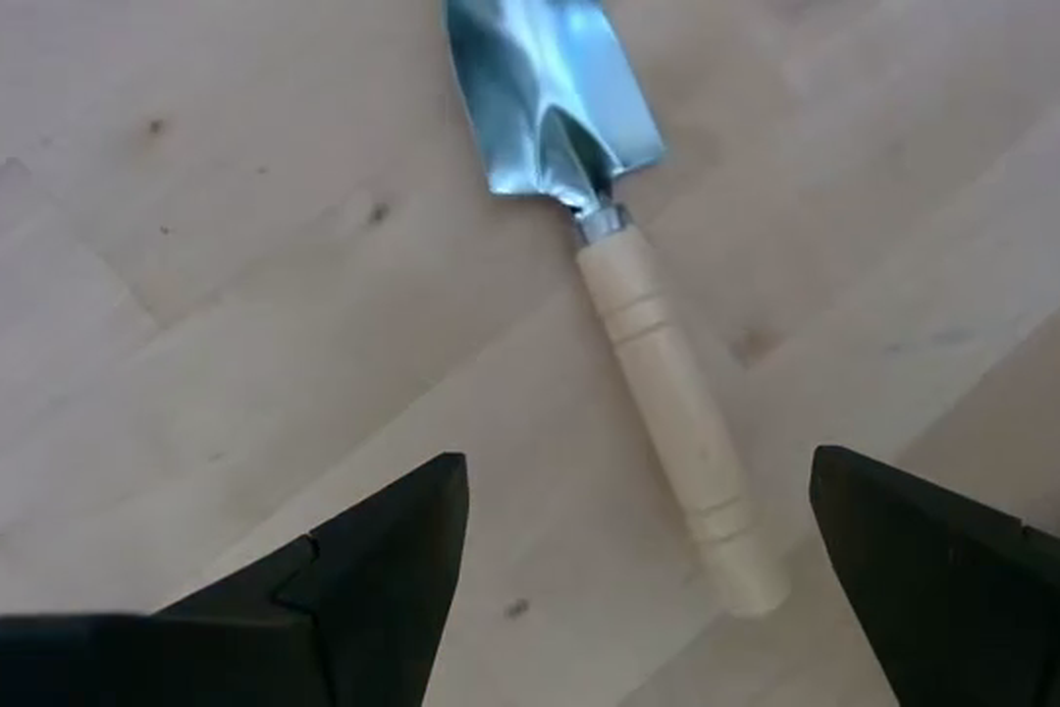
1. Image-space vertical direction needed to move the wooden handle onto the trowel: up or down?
Up.
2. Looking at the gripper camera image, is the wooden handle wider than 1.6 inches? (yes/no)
No.
